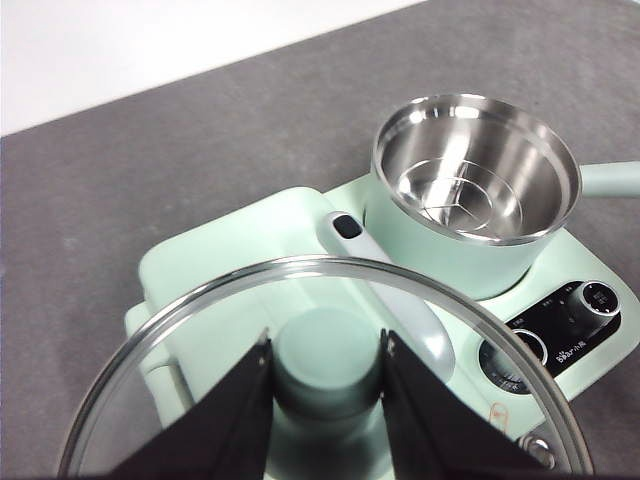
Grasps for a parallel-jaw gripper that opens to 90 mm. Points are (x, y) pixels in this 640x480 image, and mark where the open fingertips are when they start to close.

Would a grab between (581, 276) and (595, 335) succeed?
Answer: Yes

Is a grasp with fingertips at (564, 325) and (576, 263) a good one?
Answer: No

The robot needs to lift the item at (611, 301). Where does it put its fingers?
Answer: [[566, 278], [619, 334]]

